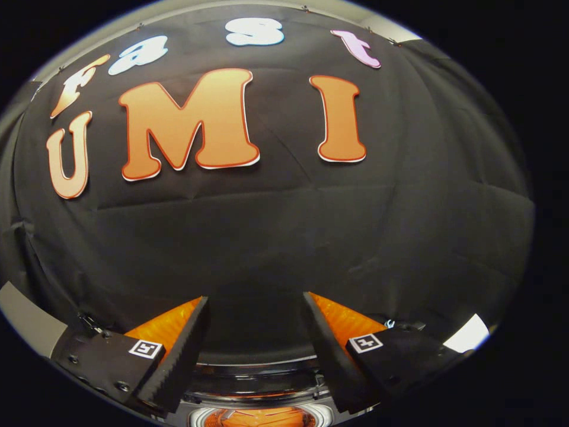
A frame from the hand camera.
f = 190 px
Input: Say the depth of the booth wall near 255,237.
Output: Roughly 51.3 centimeters.
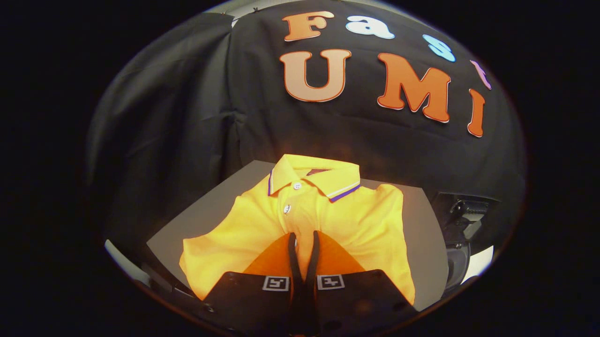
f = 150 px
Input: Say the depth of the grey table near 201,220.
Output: Roughly 22.6 centimeters.
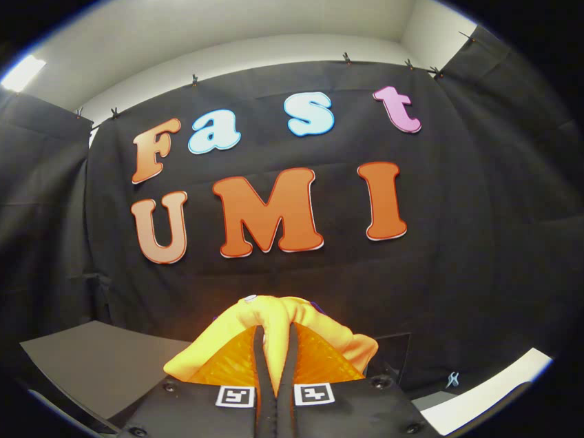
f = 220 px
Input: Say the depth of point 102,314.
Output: Roughly 68.4 centimeters.
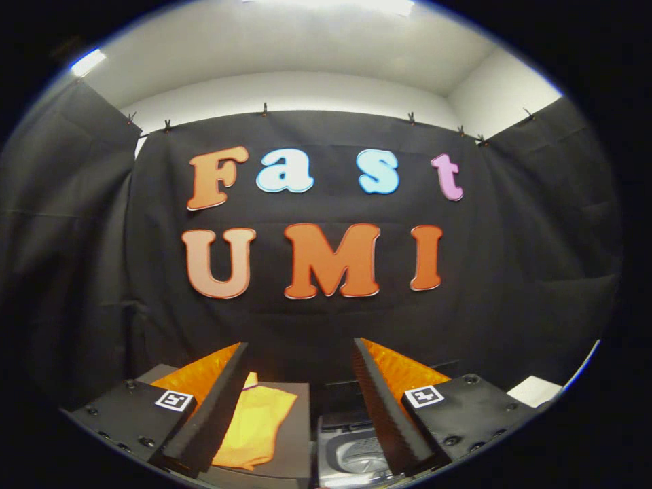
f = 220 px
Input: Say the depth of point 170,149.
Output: Roughly 76.9 centimeters.
